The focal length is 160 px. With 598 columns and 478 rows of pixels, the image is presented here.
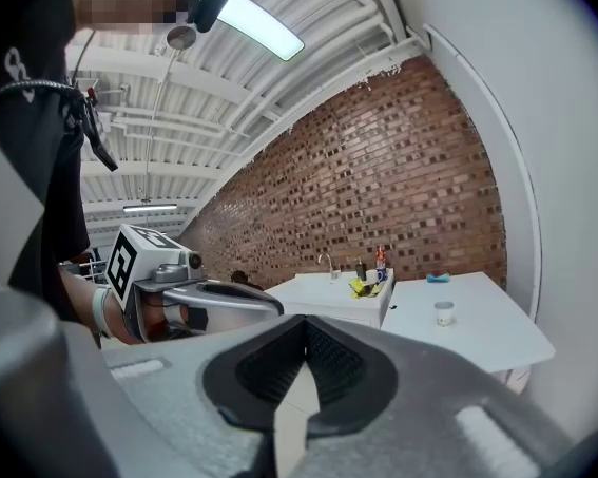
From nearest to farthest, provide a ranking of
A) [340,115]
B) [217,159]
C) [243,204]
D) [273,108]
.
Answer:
[340,115] → [273,108] → [243,204] → [217,159]

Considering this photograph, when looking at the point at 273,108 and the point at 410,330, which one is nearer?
the point at 410,330

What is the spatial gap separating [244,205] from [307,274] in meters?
1.418

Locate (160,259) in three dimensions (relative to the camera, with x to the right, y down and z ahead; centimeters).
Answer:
(-16.0, 2.4, 15.3)

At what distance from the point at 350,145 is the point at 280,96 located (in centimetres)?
117.9

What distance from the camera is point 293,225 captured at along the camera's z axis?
5.619ft

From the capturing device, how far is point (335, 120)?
124.4 cm

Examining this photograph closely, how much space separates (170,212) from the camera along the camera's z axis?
4083mm

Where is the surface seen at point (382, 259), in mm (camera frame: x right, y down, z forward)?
(597, 147, 1061)

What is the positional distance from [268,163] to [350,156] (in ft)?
3.556

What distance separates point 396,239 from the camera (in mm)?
1082

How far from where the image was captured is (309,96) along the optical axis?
1220mm

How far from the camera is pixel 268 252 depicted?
80.37 inches

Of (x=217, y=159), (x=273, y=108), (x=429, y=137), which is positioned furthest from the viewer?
(x=217, y=159)

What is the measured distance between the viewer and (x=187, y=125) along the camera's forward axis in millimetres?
1509

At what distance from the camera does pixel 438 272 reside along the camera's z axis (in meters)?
0.902

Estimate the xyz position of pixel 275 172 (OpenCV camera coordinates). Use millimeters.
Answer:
(-279, -788, 1799)

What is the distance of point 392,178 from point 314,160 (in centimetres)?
75.3

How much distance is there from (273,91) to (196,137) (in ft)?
4.544

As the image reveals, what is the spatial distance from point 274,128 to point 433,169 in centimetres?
166.2

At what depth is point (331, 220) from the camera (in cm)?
141.4

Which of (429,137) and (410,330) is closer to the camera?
(410,330)

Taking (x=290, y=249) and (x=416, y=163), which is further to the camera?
(x=290, y=249)
